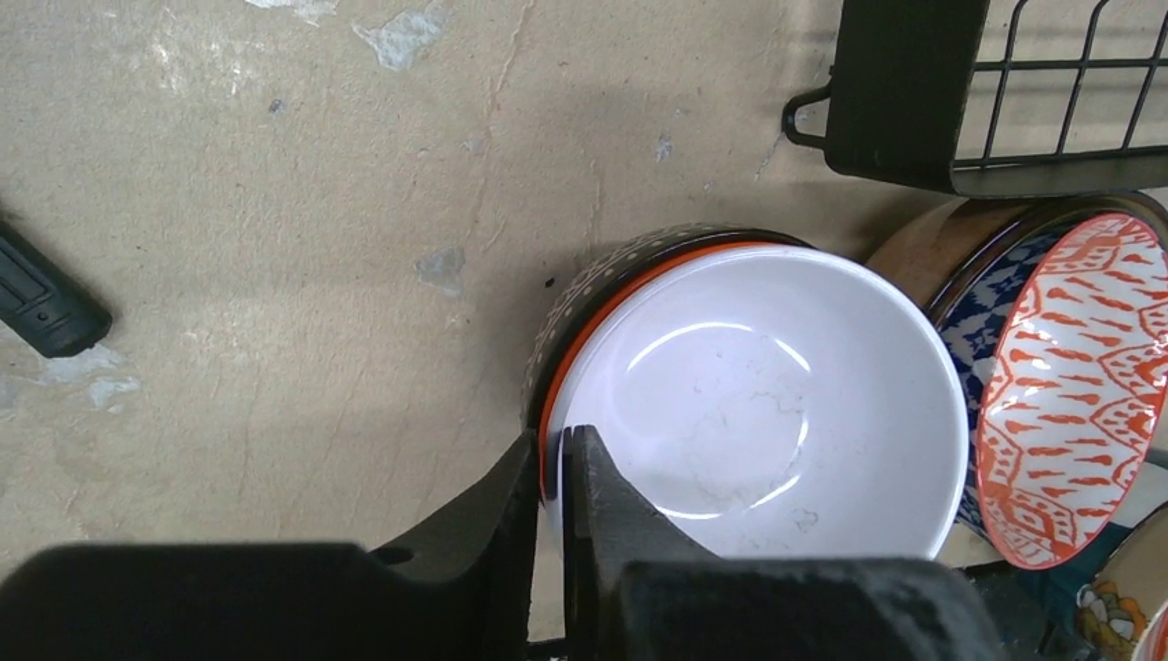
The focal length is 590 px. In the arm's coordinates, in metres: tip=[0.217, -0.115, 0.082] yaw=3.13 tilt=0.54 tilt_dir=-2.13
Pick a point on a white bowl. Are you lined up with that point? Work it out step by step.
White bowl: at (760, 382)
Spot straight below the gripper: (509, 334)
Gap right in the image ≈ 0.064 m
Gap up in the image ≈ 0.001 m
Image right, in the arm's axes = (cos(yaw), sin(yaw)) = (cos(3.13), sin(3.13)) = (-1.000, 0.012)
Image up, in the arm's axes = (-sin(yaw), cos(yaw)) = (-0.012, -1.000)
Move = gap right × image right + gap up × image up = 0.064 × (-1.000, 0.012) + 0.001 × (-0.012, -1.000) = (-0.064, 0.000) m
Goal = tip + move = (0.217, -0.115) + (-0.064, 0.000) = (0.153, -0.115) m
Distance to move = √((-0.064)² + 0.000²) = 0.064 m
Lined up (within 0.02 m)? 0.064 ≥ 0.02, so no
